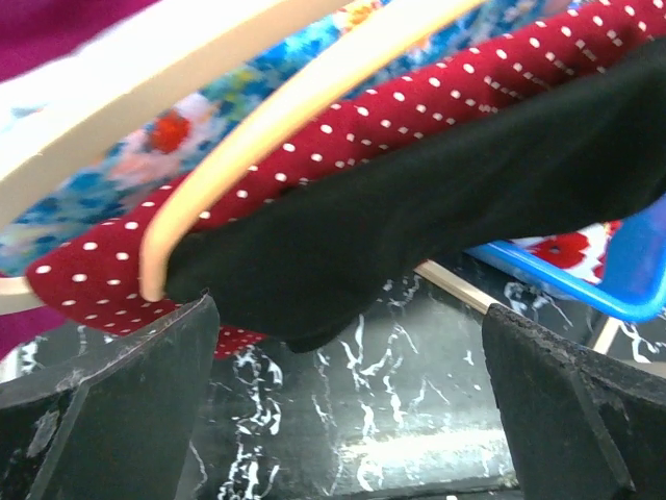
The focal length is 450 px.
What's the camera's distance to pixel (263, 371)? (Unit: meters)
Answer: 0.515m
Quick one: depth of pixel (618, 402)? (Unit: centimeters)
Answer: 7.0cm
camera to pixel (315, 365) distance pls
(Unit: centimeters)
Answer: 51.7cm
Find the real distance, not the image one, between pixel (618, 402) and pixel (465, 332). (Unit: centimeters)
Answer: 47.7cm
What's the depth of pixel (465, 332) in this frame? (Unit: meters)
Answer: 0.528m
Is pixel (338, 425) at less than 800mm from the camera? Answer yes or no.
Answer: Yes
